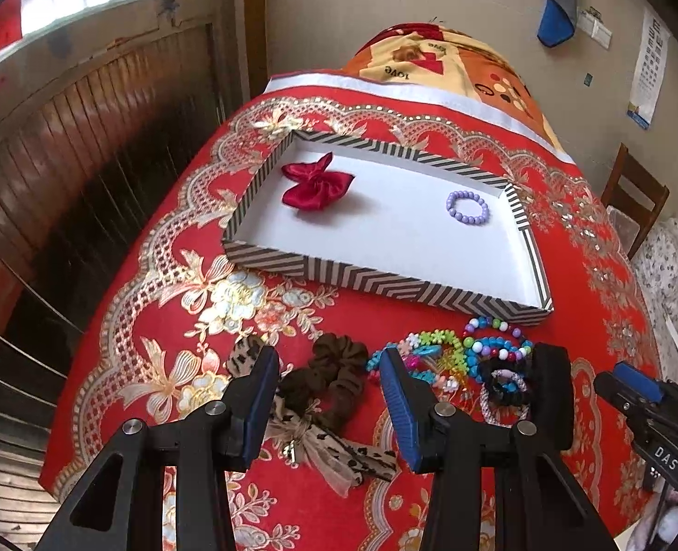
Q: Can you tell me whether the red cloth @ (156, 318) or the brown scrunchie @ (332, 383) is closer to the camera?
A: the brown scrunchie
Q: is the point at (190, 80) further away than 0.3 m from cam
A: yes
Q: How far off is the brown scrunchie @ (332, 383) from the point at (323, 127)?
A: 0.405 m
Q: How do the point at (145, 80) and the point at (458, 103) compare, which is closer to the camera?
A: the point at (145, 80)
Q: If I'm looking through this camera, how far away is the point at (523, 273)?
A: 0.293 m
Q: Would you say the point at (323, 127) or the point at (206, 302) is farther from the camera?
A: the point at (323, 127)
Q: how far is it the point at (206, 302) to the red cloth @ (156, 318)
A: 0.055 m
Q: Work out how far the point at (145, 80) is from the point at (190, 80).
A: 0.156 m
